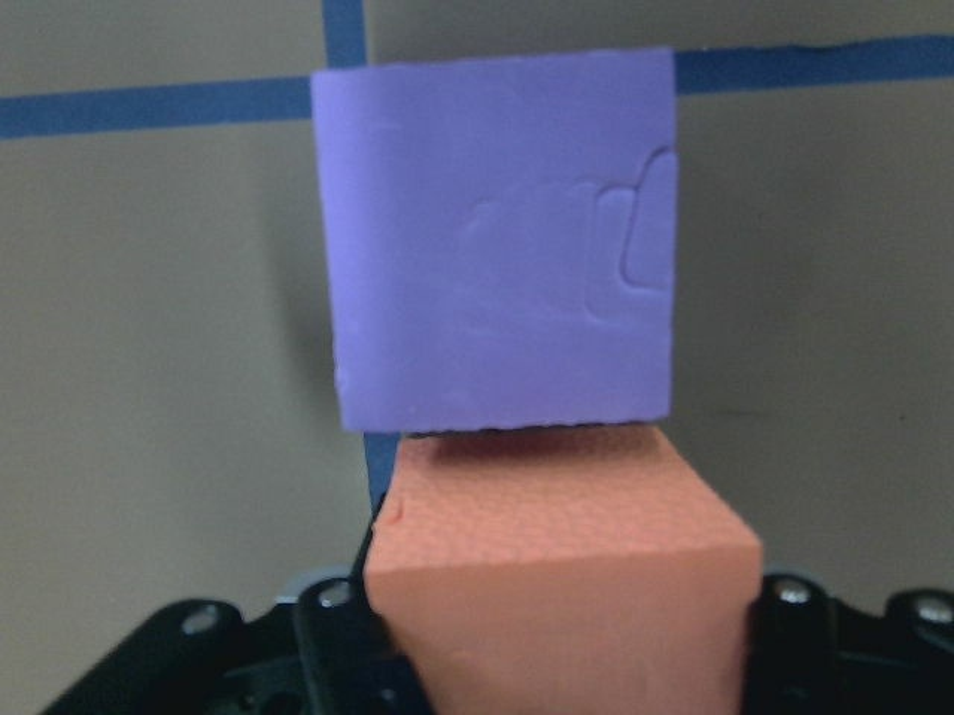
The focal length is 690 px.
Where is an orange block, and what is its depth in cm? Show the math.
Pixel: (555, 572)
Edge pixels: (365, 570), (760, 570)
Apparent span = 760 − 365 = 395 px
Real span ≈ 6.1 cm
Depth = focal length × real span ÷ apparent span = 690 × 6.1 ÷ 395 = 10.7 cm
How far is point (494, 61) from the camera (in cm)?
10.8
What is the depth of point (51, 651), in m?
0.198
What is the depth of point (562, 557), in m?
0.106
